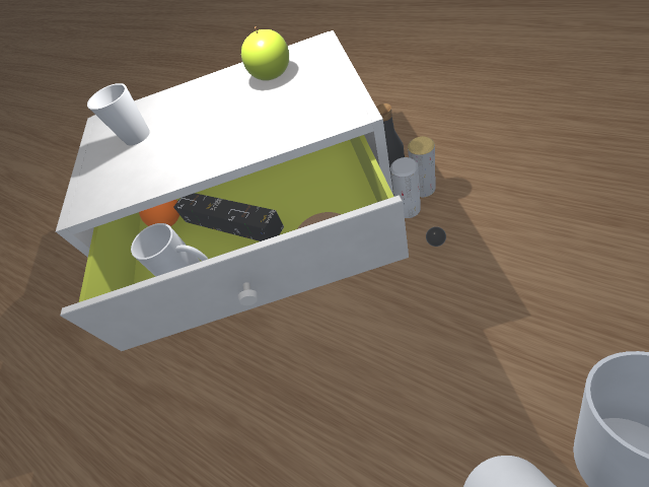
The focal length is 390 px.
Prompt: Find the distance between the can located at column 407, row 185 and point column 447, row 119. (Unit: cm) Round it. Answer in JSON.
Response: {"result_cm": 35}

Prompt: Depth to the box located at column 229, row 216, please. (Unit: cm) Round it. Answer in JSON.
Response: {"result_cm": 68}

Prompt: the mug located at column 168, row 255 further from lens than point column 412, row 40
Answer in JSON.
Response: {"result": false}

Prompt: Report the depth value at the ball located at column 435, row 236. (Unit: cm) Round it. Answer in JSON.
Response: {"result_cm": 77}

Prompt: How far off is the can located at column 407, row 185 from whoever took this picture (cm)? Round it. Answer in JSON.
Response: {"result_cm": 77}

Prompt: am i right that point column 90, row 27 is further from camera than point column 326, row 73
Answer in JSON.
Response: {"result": true}

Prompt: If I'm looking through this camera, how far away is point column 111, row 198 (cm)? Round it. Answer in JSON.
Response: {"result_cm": 62}

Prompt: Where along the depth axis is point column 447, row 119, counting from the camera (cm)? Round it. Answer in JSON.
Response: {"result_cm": 101}

